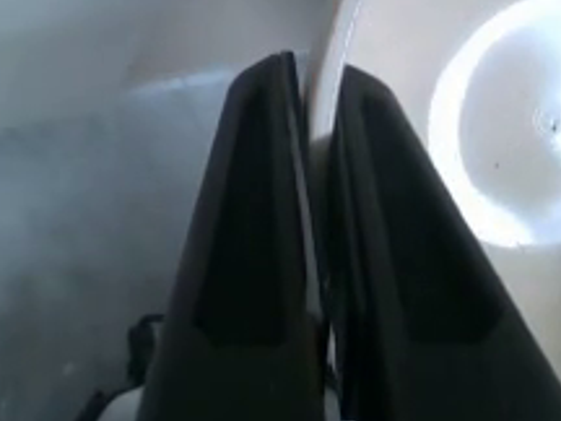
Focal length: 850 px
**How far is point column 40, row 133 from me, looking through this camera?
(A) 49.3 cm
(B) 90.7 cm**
B

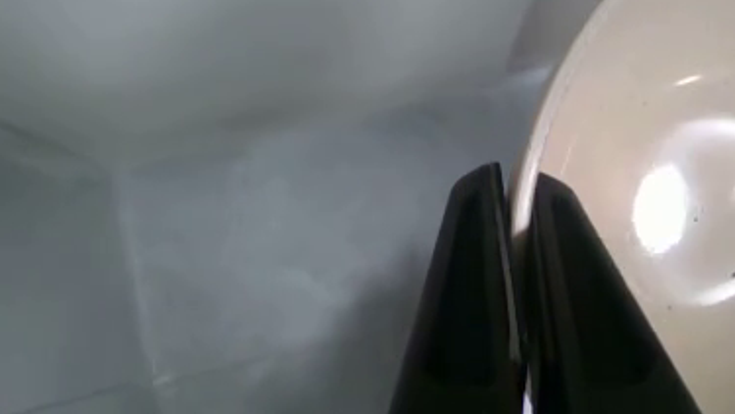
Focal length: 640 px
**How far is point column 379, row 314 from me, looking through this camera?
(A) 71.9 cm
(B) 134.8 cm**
A

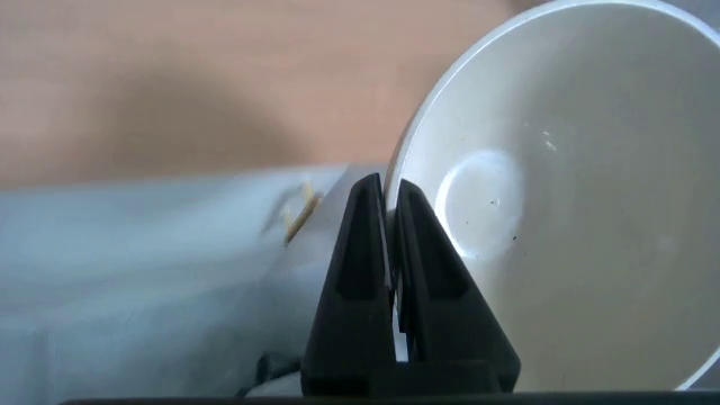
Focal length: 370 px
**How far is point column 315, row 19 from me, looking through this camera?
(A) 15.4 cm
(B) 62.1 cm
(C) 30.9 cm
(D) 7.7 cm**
C

